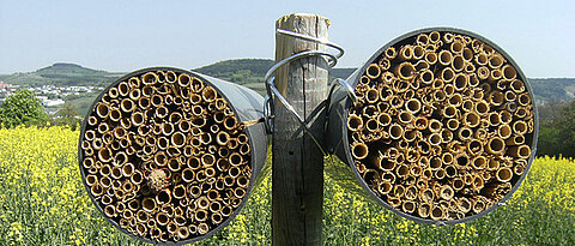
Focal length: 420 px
Q: width check, the metal cylinder rim at (x=346, y=133) vs 84 millimeters: is it wider
Answer in JSON.
A: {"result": true}
Q: To pick up the bundle of reed stem at (x=440, y=125), how wide is it across (millimeters)? Answer in JSON.
A: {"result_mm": 153}
Q: What would a ruler say the post top is, lengthwise (millimeters)? Answer in JSON.
A: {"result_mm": 51}
